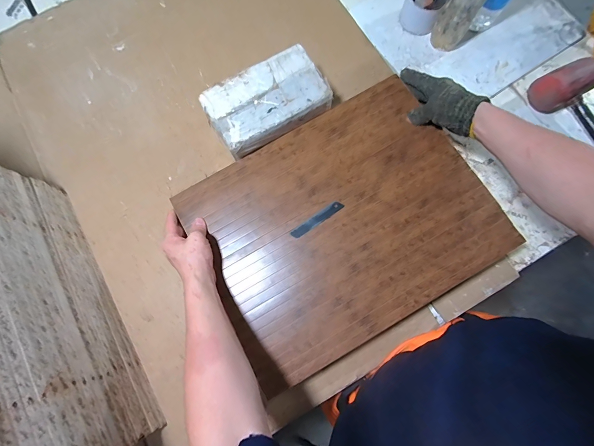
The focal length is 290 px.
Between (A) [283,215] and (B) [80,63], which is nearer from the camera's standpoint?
(A) [283,215]

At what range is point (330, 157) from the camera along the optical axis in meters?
0.503

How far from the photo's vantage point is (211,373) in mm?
312

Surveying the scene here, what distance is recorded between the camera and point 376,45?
620 mm

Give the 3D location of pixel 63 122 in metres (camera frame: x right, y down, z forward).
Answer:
(-0.483, -0.208, 0.599)

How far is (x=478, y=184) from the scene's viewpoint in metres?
0.481

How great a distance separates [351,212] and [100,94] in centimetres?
57.1

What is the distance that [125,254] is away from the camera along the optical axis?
0.533 meters

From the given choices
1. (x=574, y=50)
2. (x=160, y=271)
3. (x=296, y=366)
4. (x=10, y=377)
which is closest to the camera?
(x=10, y=377)

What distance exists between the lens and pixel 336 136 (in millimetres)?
510

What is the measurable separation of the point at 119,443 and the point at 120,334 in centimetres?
16.3

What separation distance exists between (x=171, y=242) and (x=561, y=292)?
1571 mm

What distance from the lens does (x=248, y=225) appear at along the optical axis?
1.579 feet

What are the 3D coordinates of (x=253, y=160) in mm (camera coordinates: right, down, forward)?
(-76, -109, 503)

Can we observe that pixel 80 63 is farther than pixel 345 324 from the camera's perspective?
Yes

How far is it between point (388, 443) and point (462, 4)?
0.670m

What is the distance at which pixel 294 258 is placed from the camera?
0.468 meters

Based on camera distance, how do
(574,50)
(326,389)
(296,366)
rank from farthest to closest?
(574,50)
(326,389)
(296,366)

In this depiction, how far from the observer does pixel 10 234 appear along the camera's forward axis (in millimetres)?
401

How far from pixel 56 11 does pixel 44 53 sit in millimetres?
111

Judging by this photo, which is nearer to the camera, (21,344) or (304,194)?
(21,344)

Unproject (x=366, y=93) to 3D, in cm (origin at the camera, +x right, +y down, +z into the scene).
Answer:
(12.6, -23.4, 52.4)

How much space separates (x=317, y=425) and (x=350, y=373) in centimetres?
15.0
